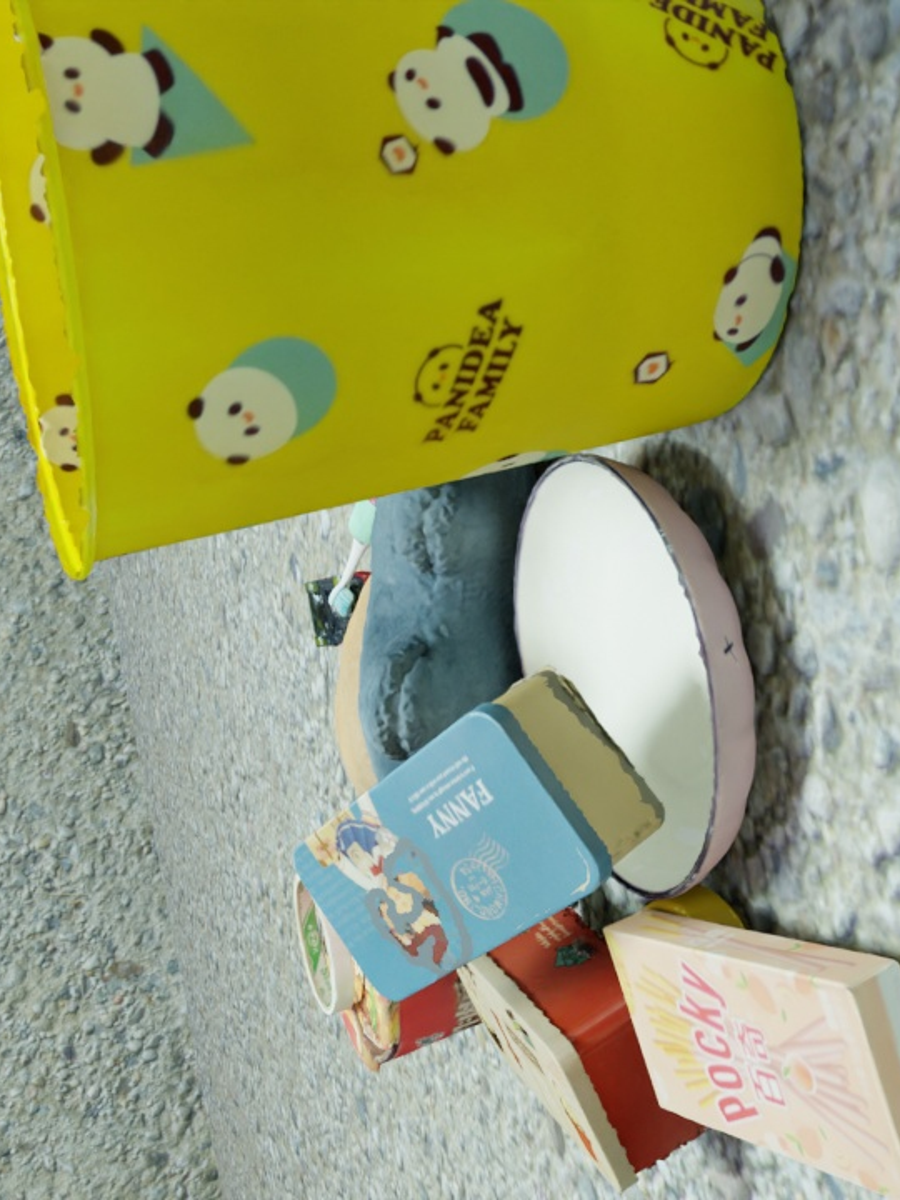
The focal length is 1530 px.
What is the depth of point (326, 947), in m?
0.903
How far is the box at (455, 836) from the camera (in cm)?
64.7
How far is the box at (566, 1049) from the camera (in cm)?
74.7
